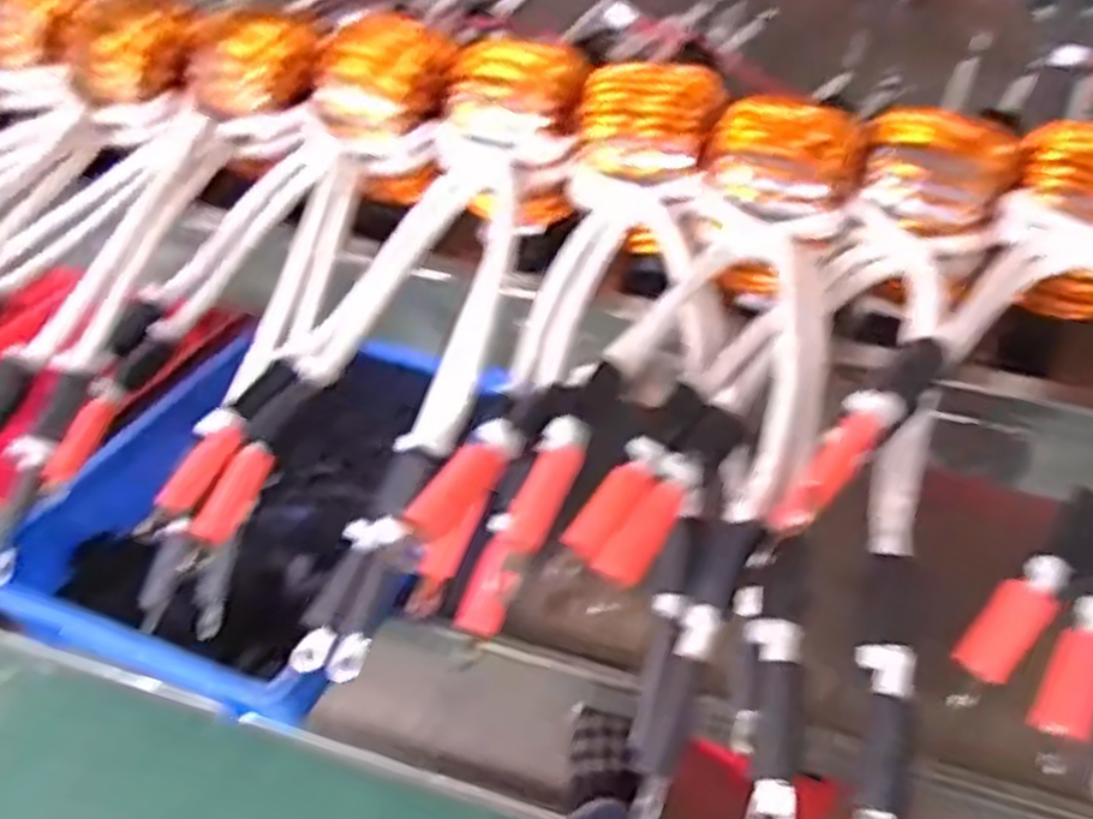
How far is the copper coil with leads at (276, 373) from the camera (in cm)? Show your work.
Opposite edges: (391, 13), (153, 630)
Actual span ≈ 30.8 cm
Span in the image = √((391 − 153)² + (630 − 13)²) = 661 px
Focal length ≈ 880 px
Distance = focal length × actual span / span in the image = 880 × 30.8 / 661 = 41.0 cm
